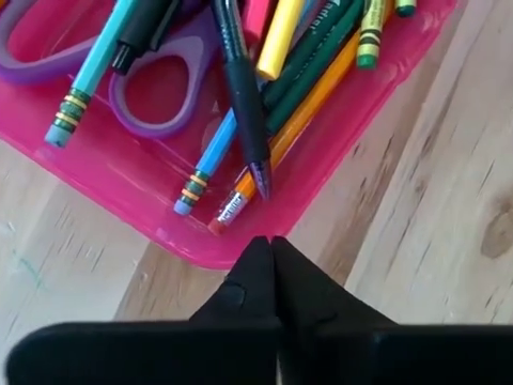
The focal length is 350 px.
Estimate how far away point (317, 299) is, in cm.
6.6
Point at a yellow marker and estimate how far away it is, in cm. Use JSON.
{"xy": [277, 42], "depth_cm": 12.1}
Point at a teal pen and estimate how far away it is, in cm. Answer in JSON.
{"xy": [94, 67], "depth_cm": 11.6}
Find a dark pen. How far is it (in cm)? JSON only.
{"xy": [238, 70], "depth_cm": 12.0}
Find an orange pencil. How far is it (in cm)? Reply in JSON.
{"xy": [242, 194], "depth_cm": 13.4}
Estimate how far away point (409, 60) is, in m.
0.15
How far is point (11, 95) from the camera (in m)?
0.13
